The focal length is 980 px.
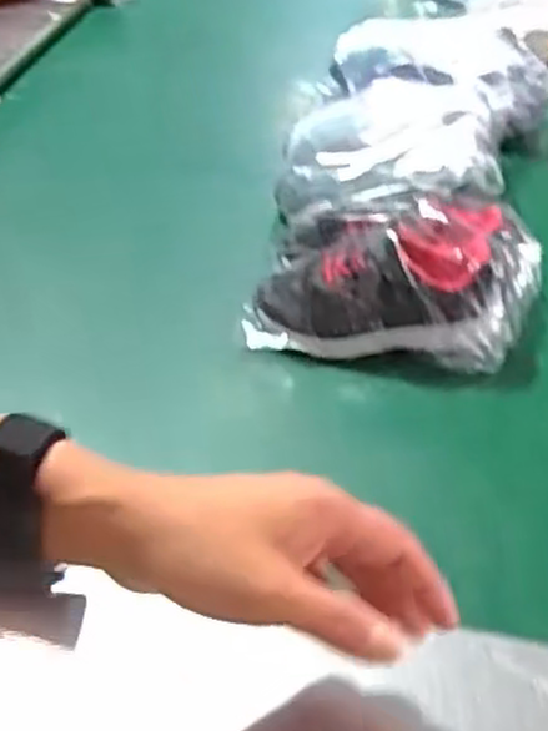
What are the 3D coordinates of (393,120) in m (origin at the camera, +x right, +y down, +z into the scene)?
(0.103, -0.213, 0.883)

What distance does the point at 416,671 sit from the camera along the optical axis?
1.670 ft

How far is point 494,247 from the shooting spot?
77.7 cm

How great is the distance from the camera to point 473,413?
2.336ft

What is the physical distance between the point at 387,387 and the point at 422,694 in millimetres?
275

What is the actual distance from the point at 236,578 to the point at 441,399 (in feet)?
1.224

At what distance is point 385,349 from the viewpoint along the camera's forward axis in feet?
2.480

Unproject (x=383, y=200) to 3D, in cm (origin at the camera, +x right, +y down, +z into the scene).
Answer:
(8.6, -13.1, 80.3)

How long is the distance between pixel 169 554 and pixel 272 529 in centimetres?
4.3

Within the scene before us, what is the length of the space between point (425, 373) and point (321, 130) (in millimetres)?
295

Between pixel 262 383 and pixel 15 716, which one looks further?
pixel 262 383

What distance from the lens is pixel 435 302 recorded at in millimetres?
754

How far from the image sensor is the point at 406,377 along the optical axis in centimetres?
74.3

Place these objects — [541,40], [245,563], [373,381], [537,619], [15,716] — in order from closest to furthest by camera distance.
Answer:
[245,563], [15,716], [537,619], [373,381], [541,40]

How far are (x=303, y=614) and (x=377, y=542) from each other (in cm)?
5.7

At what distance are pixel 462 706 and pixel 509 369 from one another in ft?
1.083

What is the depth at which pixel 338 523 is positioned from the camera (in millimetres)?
410

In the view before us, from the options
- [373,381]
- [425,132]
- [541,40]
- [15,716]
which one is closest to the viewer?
[15,716]

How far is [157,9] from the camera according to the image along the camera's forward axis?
1517 millimetres

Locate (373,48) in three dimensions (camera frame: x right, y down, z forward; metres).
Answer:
(0.105, -0.340, 1.088)

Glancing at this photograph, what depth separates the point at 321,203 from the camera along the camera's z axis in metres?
0.854

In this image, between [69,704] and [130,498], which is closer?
[130,498]

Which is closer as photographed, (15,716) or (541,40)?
(15,716)
